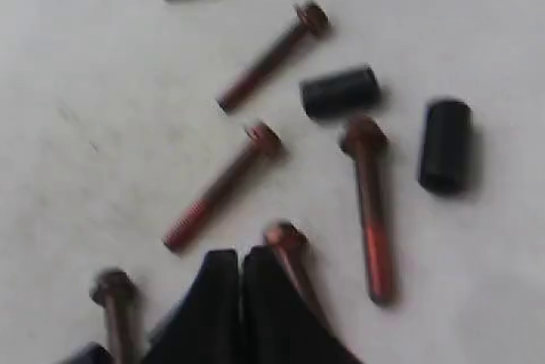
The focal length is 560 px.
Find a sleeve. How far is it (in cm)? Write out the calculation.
Pixel: (339, 92)
Edges: (302, 105), (378, 85)
Apparent size = √((378 - 302)² + (105 - 85)²) = 79 px
True size ≈ 3.4 cm
Depth = focal length · true size / apparent size = 560 · 3.4 / 79 = 24.1 cm
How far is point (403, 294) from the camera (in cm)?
19.9
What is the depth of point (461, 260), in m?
0.20
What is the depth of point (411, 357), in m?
0.19
